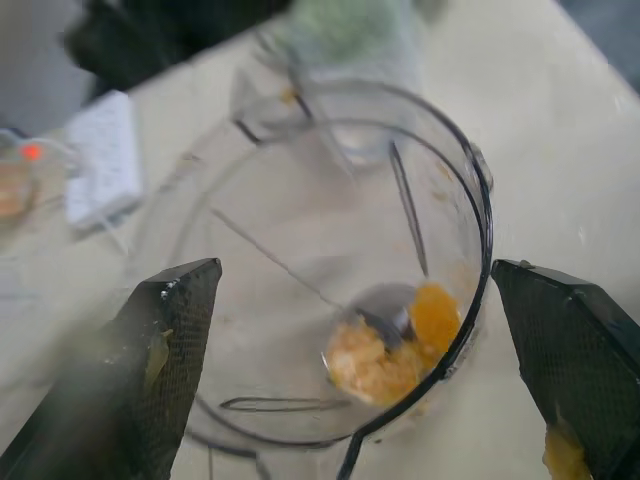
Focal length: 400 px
> Give the 3D distance separating the spot at (x=345, y=249) and the spot at (x=279, y=322). In cm, please.
7.7 cm
> how far apart the spot at (x=284, y=55) and the spot at (x=331, y=292)
In cm, please.
29.2 cm
> How much farther than the spot at (x=425, y=439) is the spot at (x=284, y=55) from the camera? In cm, please.
20.6 cm
> How long would a straight line from the spot at (x=425, y=439) to the spot at (x=546, y=409) be? In cm, please.
18.9 cm
> For my depth test, please say which of the spot at (x=546, y=409) and the spot at (x=279, y=322) is the farther object.
the spot at (x=279, y=322)
> Can you tell how far the spot at (x=331, y=292) is from the camera? In cm, please.
30.4 cm
> What's the distance from my viewpoint to the spot at (x=345, y=249)? In cm, please.
31.5 cm
> Please tell me the depth of the spot at (x=579, y=425) as seen from the camera. In cm, please.
6.7 cm
